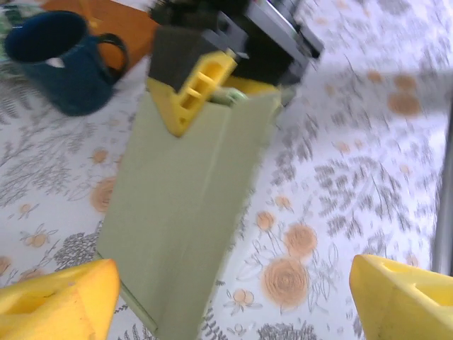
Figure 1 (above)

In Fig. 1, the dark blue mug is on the left.
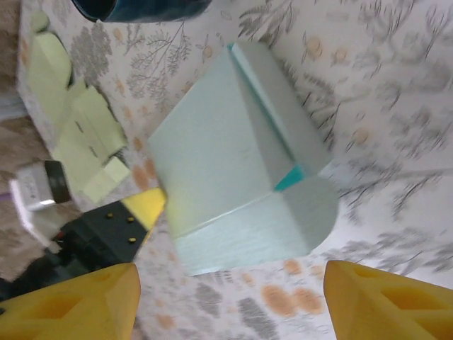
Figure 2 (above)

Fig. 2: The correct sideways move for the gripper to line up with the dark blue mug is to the left.
